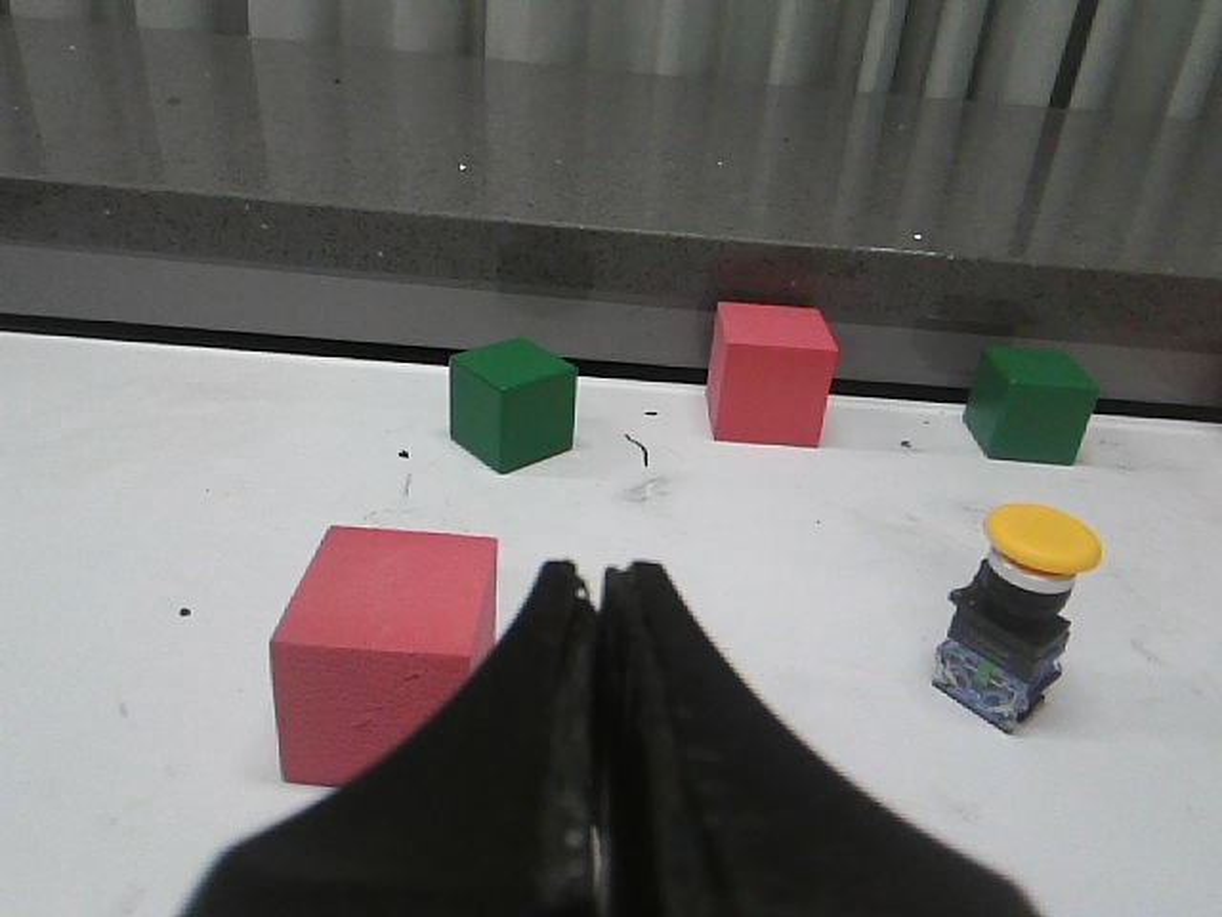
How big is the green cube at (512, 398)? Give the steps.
True size: about 7.1 cm
Endpoints: (512, 339), (512, 469)
Size in pixels = 469 - 339 = 130 px
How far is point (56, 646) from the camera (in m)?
0.346
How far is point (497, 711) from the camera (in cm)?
8.1
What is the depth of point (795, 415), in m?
0.515
